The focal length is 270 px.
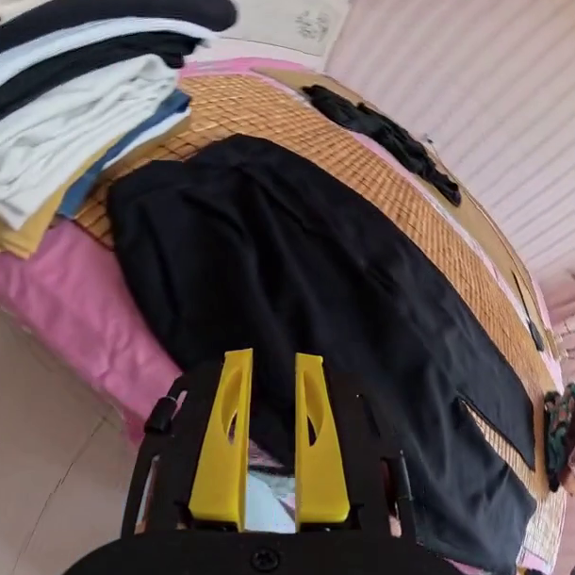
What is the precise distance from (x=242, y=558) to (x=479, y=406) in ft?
1.927

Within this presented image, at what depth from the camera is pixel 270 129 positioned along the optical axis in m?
0.602

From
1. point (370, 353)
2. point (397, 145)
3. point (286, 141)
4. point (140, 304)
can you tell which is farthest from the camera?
point (397, 145)

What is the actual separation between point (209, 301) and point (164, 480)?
0.216 m

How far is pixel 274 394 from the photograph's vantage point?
0.238 metres

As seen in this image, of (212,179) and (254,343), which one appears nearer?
(254,343)

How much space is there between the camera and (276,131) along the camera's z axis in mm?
611

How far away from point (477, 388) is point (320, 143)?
70.1cm

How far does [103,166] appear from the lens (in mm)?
302

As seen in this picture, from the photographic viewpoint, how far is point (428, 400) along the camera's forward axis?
321 millimetres

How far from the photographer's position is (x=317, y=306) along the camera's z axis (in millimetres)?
310

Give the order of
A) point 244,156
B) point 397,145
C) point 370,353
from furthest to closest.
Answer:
point 397,145 → point 244,156 → point 370,353

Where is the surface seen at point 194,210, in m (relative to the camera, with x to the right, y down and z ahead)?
(-0.110, -0.097, 0.311)

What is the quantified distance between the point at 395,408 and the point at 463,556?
1.116ft

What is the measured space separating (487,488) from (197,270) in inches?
23.84

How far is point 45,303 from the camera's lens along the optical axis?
22.3cm

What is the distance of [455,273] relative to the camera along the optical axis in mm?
669

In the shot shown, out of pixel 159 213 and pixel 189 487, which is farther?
pixel 159 213

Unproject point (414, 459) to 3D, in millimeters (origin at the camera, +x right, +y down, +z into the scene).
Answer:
(164, 204, 262)

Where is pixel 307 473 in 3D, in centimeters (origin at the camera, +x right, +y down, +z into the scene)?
(0.6, 5.0, 6.0)

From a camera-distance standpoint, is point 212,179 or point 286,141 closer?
point 212,179

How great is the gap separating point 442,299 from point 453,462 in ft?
1.090

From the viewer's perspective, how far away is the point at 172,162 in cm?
35.0
